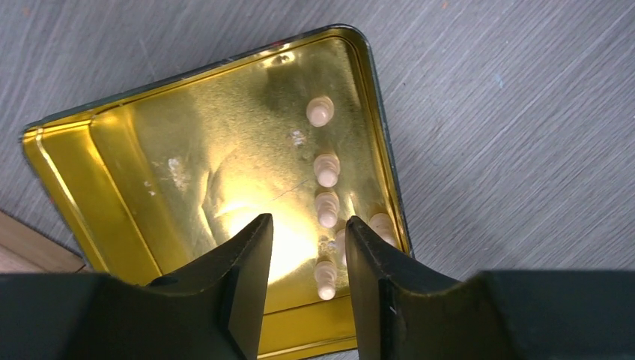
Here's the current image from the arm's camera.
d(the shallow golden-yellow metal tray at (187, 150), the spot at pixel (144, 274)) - 0.088 m
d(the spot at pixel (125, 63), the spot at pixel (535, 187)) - 0.266 m
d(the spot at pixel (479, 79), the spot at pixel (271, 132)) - 0.126 m
